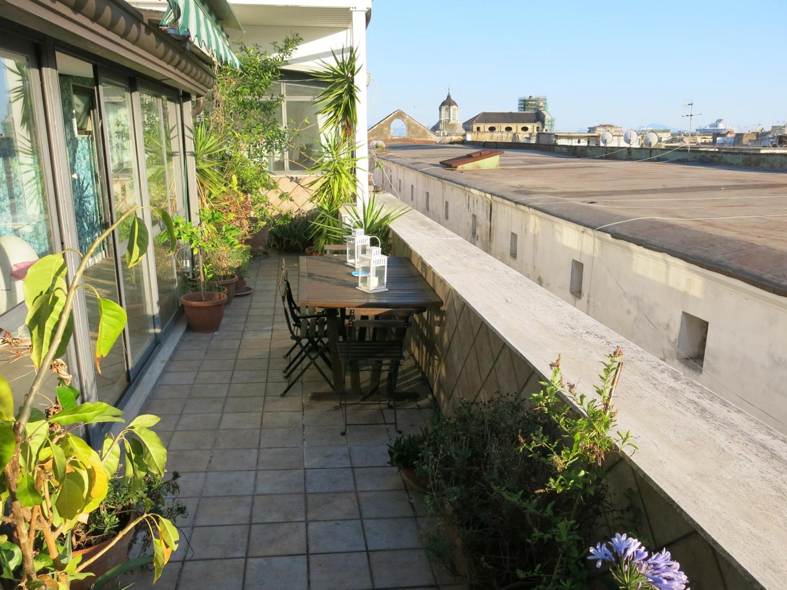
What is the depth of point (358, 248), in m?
5.105
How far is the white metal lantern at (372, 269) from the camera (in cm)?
446.9
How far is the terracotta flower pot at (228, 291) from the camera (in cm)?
711.3
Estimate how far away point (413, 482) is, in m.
3.430
